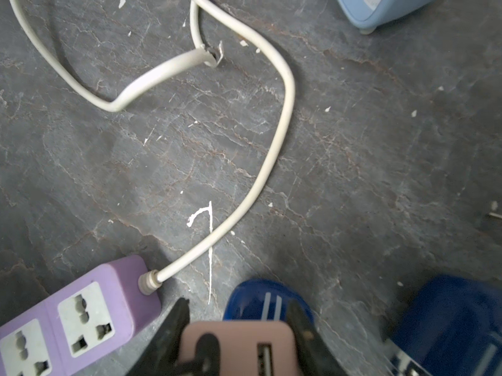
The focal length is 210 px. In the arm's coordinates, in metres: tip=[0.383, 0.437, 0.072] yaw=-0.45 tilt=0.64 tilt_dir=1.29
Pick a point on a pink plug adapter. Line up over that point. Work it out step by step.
Pink plug adapter: at (237, 345)
Where the gripper would land: (242, 308)
Error right in the image: about 0.002 m
Error up in the image: about -0.004 m
Image right, in the arm's axes = (cos(yaw), sin(yaw)) = (cos(-0.45), sin(-0.45)) = (0.900, -0.435)
Image up, in the arm's axes = (-sin(yaw), cos(yaw)) = (0.435, 0.900)
Move = error right * image right + error up * image up = 0.002 * (0.900, -0.435) + (-0.004) * (0.435, 0.900) = (0.000, -0.004) m
Goal = tip + move = (0.383, 0.437) + (0.000, -0.004) = (0.383, 0.433) m
Distance to move = sqrt(0.000^2 + (-0.004)^2) = 0.004 m
Lined up before the move (within 0.02 m)? 0.004 < 0.02, so yes
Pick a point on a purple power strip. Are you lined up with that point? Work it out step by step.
Purple power strip: at (87, 312)
Where the gripper would land: (242, 308)
Error right in the image: about -0.104 m
Error up in the image: about -0.018 m
Image right, in the arm's axes = (cos(yaw), sin(yaw)) = (cos(-0.45), sin(-0.45)) = (0.900, -0.435)
Image up, in the arm's axes = (-sin(yaw), cos(yaw)) = (0.435, 0.900)
Move = error right * image right + error up * image up = -0.104 * (0.900, -0.435) + (-0.018) * (0.435, 0.900) = (-0.101, 0.029) m
Goal = tip + move = (0.383, 0.437) + (-0.101, 0.029) = (0.282, 0.466) m
Distance to move = sqrt((-0.101)^2 + 0.029^2) = 0.105 m
Lined up (within 0.02 m)? 0.105 >= 0.02, so no
